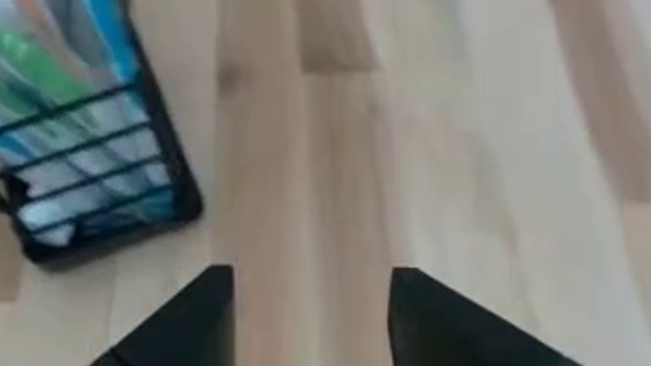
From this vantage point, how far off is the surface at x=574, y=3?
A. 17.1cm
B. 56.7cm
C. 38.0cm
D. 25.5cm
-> C.
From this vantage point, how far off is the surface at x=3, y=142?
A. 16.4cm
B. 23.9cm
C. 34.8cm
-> B.
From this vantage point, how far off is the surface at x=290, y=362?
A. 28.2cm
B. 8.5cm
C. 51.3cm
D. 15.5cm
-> A.
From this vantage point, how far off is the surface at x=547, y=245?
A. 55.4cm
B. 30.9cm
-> B.
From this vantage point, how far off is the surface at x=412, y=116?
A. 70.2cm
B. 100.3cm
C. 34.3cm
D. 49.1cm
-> C.
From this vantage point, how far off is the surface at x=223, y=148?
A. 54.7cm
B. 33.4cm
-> B.
